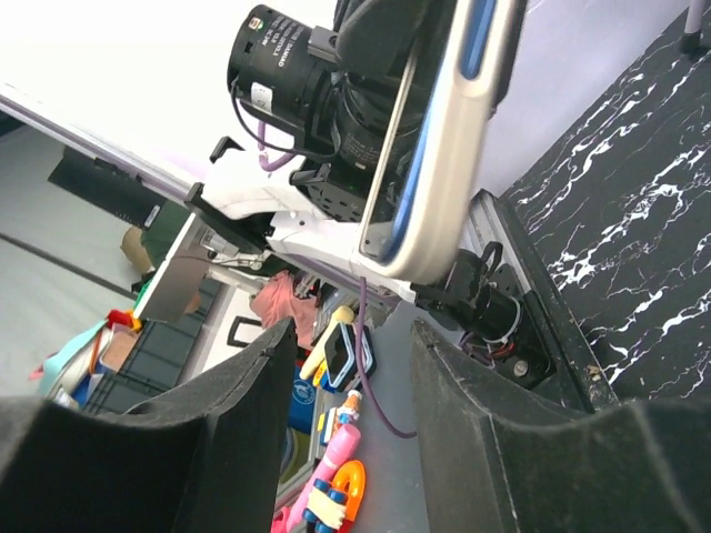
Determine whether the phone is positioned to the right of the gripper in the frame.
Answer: yes
